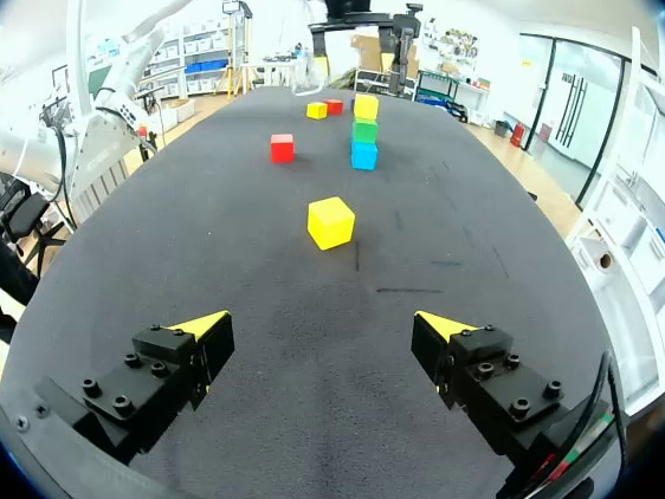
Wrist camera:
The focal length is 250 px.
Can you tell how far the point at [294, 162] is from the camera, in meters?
0.322
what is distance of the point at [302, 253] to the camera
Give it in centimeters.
21.2
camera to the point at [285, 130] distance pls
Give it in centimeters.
40.8
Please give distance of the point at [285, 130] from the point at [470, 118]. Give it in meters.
4.481
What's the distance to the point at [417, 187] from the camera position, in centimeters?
30.4
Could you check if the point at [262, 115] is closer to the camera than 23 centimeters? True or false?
false
